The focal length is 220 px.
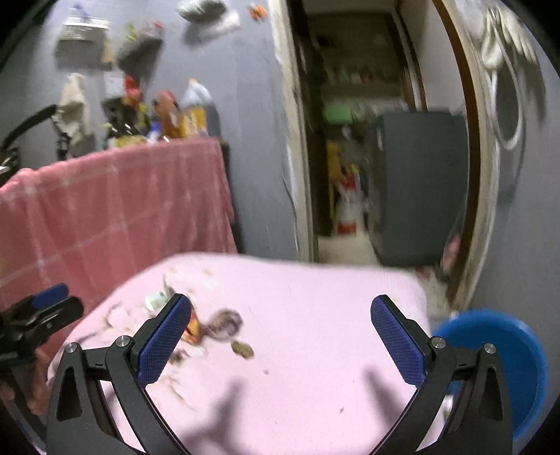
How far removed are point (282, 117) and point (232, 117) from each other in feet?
0.572

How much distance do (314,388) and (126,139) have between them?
2.694ft

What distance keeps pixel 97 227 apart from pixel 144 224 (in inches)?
4.53

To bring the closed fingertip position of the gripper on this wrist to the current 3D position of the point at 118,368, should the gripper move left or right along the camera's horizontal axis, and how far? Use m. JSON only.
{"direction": "left", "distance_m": 0.055}

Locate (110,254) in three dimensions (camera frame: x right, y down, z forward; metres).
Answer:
(-0.306, 0.040, 0.306)

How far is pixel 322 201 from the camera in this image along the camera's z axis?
1.520 meters

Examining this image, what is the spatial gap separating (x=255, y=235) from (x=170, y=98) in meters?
0.629

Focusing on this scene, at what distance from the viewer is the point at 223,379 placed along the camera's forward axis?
0.150 m

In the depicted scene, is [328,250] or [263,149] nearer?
[263,149]

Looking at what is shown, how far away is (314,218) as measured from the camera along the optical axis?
808 millimetres

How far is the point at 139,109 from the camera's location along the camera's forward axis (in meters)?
0.652

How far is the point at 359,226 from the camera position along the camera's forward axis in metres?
1.558

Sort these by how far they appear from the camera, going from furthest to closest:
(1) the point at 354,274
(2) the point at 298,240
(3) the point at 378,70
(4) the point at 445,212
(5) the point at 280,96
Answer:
(3) the point at 378,70, (4) the point at 445,212, (2) the point at 298,240, (5) the point at 280,96, (1) the point at 354,274

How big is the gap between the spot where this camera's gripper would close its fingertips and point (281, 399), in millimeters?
92

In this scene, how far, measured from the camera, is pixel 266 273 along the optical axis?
32.2 cm

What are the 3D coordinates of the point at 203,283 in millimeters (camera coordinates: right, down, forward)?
(-112, 75, 304)

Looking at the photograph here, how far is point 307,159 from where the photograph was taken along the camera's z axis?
0.688 meters

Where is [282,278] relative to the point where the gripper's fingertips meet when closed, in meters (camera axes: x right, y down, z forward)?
(0.006, 0.028, 0.177)

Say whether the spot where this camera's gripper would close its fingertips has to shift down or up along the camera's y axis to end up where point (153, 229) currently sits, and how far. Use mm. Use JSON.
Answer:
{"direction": "up", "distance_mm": 45}

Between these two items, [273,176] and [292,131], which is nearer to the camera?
[292,131]

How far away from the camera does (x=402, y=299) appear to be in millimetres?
216

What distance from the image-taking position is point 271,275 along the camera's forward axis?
317 millimetres

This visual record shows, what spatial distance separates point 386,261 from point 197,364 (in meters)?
1.127

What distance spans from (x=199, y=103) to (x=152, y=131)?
19.2cm

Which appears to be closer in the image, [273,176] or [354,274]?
[354,274]

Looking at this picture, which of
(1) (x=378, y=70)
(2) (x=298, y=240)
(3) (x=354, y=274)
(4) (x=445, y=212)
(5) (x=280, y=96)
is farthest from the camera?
(1) (x=378, y=70)

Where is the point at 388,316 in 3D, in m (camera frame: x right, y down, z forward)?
(0.053, 0.040, 0.087)
